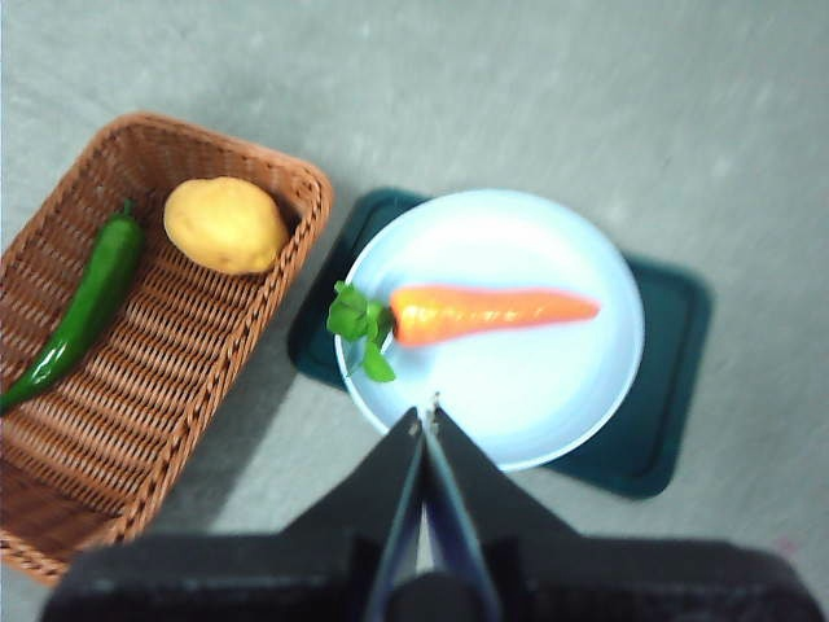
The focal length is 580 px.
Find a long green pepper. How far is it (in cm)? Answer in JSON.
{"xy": [82, 312], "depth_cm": 39.3}
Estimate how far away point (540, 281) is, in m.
0.410
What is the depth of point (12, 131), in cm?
52.8
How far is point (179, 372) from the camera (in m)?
0.402
